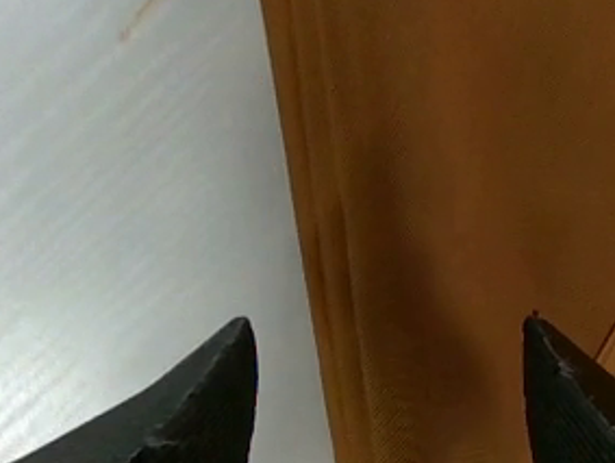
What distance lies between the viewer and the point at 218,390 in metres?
0.110

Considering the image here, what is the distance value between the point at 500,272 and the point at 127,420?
0.314 feet

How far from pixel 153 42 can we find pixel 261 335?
0.197ft

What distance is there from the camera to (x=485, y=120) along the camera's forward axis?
0.528ft

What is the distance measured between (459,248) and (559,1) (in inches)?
2.03

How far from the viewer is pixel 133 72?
15.3 centimetres

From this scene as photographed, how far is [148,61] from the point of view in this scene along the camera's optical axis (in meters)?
0.153

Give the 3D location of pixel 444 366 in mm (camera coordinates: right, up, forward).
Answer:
(28, -27, 171)

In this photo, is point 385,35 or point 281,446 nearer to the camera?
point 385,35

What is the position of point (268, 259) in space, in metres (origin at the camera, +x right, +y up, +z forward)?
(-0.007, -0.005, 0.167)

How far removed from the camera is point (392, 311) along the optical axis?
0.548 feet

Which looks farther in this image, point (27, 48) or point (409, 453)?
point (409, 453)

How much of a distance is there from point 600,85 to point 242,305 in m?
0.084

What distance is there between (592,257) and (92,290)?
0.331 ft

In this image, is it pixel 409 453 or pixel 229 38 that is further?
pixel 409 453

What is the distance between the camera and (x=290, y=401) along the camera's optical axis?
0.176m

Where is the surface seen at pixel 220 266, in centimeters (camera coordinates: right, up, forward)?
(-1.6, -0.7, 16.6)

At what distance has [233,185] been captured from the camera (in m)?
0.162

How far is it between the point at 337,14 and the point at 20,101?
0.057m

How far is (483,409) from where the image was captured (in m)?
0.175

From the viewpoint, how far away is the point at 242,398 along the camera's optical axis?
4.77 inches
